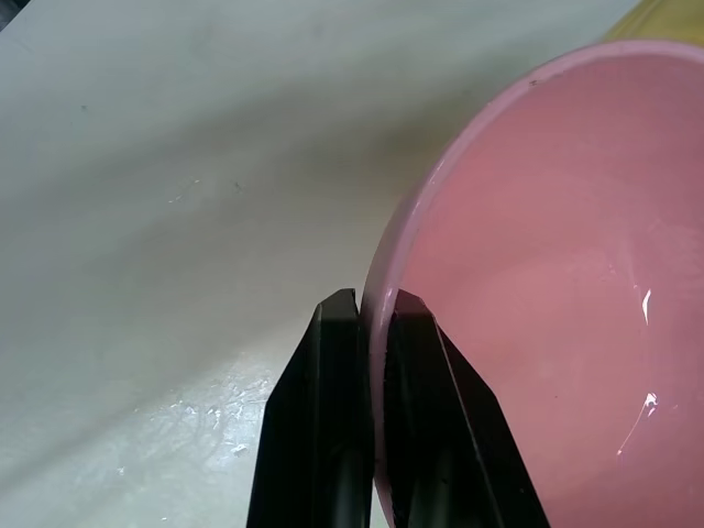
Relative to the camera, the spot at pixel (589, 450) sits at a depth of 145 millimetres.
The depth gap between the pink bowl located at (529, 275) and the farther spot at pixel (182, 397) is 84 millimetres.
Of the two, the spot at pixel (692, 265) and the spot at pixel (109, 428), the one nearest the camera is the spot at pixel (692, 265).
The spot at pixel (29, 446) sits 199 millimetres from the camera.
The vector from the spot at pixel (109, 428) to the pink bowl located at (529, 275) has a length of 202 millimetres.
Straight-line distance, the spot at pixel (589, 450) to the spot at pixel (692, 265): 72 millimetres.
